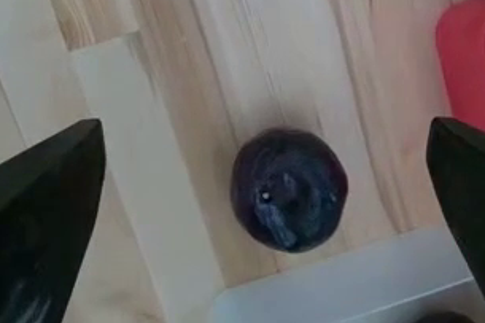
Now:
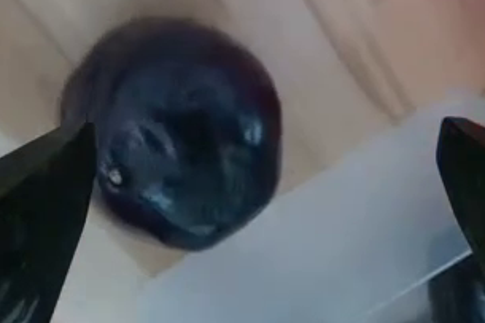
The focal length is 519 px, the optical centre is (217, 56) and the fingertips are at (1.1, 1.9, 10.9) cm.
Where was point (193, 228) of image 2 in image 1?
[286, 238]
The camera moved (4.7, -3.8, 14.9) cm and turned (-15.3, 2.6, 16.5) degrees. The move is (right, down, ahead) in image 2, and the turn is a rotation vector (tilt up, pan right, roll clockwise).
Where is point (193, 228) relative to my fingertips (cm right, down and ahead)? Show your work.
Same point in image 1: (286, 238)
Lens distortion: small
Corrected for the turn = (286, 238) rotated by (15.3, -2.6, -16.5) degrees = (286, 72)
Shift in y = 72 − 228 = -156 px
Pixels from centre = 72 − 56 = 16 px
Depth = (focal length × move down − pixels from centre × move ahead) ÷ shift = (519 × (-3.8) − 16 × 14.9) ÷ (-156) = (-1972.2 − 238.4) ÷ (-156) = -2210.6 ÷ (-156) = 14.2 cm
Right of the camera = (x − centre x) × depth ÷ focal length = (193 − 217) × 14.2 ÷ 519 = -0.7 cm
Down from the camera = (y − centre y) × depth ÷ focal length = (228 − 56) × 14.2 ÷ 519 = 4.7 cm
Offset = (right, down, depth) − fingertips = (-0.7, 4.7, 14.2) − (1.1, 1.9, 10.9) = (-1.8, 2.8, 3.3) cm
Would the fingertips close on that exact spot? no
